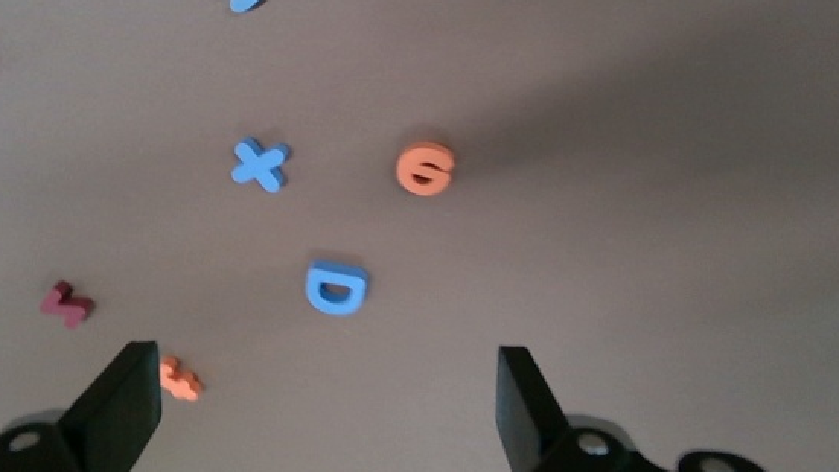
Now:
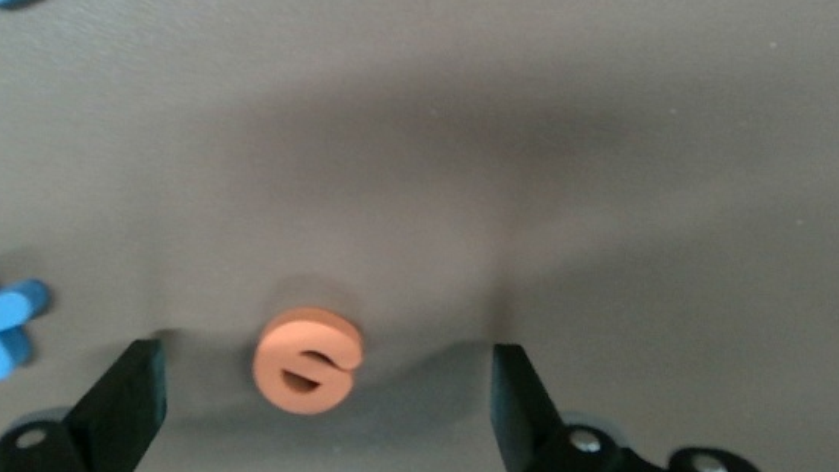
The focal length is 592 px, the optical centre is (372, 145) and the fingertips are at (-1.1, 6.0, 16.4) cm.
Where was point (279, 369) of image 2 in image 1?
[409, 173]
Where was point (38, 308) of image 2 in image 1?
[286, 156]
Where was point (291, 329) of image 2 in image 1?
[415, 152]
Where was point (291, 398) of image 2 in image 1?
[417, 187]
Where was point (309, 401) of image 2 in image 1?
[427, 188]
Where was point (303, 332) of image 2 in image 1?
[421, 154]
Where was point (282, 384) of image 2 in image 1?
[412, 180]
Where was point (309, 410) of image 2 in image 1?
[427, 193]
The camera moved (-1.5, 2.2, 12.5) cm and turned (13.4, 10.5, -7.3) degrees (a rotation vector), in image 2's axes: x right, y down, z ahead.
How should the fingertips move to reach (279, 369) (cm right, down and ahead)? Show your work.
Match in image 1: (409, 173)
Lens distortion: small
With the camera's turn undone = (409, 173) rotated by (-13.4, -10.5, 7.3) degrees = (286, 314)
Parallax in y = 314 - 369 = -55 px
Pixels from centre = 314 - 145 = 169 px
Depth = (focal length * move down - pixels from centre * move ahead) / parallax = (592 * 2.2 - 169 * 12.5) / (-55) = (1302.4 - 2112.5) / (-55) = -810.1 / (-55) = 14.7 cm
Right of the camera = (x - centre x) * depth / focal length = (279 - 372) * 14.7 / 592 = -2.3 cm
Down from the camera = (y - centre y) * depth / focal length = (369 - 145) * 14.7 / 592 = 5.6 cm
From the fingertips = (right, down, depth) - fingertips = (-2.3, 5.6, 14.7) - (-1.1, 6.0, 16.4) = (-1.2, -0.4, -1.7) cm
If I closed now, would that point be between the fingertips? yes
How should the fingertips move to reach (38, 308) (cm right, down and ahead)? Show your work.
Match in image 1: (286, 156)
Lens distortion: small
With the camera's turn undone = (286, 156) rotated by (-13.4, -10.5, 7.3) degrees = (156, 282)
Parallax in x = 156 - 38 = 118 px
Pixels from centre = 156 - 372 = -216 px
Depth = (focal length * move right - pixels from centre * move ahead) / parallax = (592 * (-1.5) - (-216) * 12.5) / 118 = (-888 - (-2700)) / 118 = 1812 / 118 = 15.4 cm
Right of the camera = (x - centre x) * depth / focal length = (38 - 372) * 15.4 / 592 = -8.7 cm
Down from the camera = (y - centre y) * depth / focal length = (308 - 145) * 15.4 / 592 = 4.2 cm
From the fingertips = (right, down, depth) - fingertips = (-8.7, 4.2, 15.4) - (-1.1, 6.0, 16.4) = (-7.6, -1.8, -1.0) cm
If I closed now, would that point be between the fingertips? no
